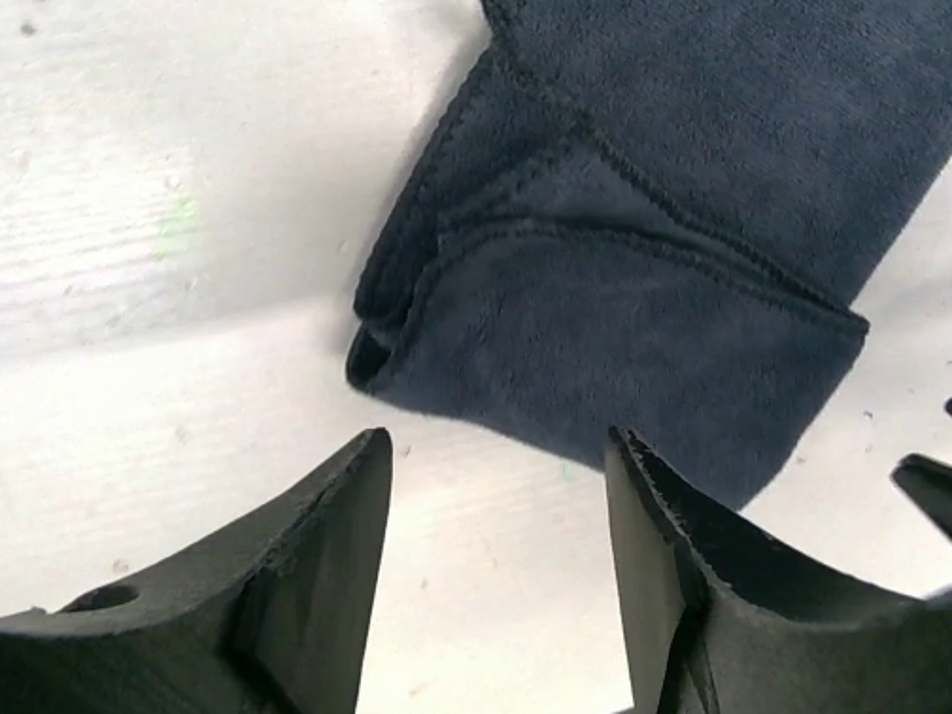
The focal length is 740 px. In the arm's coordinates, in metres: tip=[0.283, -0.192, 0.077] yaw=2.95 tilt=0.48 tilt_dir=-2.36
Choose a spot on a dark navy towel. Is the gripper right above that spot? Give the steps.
Dark navy towel: pixel (745, 53)
Where the gripper would land: (448, 318)
Error right in the image ≈ 0.081 m
Error up in the image ≈ 0.065 m
Image right, in the arm's axes = (cos(yaw), sin(yaw)) = (cos(2.95), sin(2.95)) = (-0.982, 0.190)
Image up, in the arm's axes = (-sin(yaw), cos(yaw)) = (-0.190, -0.982)
Move = error right × image right + error up × image up = 0.081 × (-0.982, 0.190) + 0.065 × (-0.190, -0.982) = (-0.092, -0.048) m
New position = tip + move = (0.283, -0.192) + (-0.092, -0.048) = (0.191, -0.240) m
Length of the move = √((-0.092)² + (-0.048)²) = 0.104 m
Lined up (within 0.02 m)? 0.104 ≥ 0.02, so no
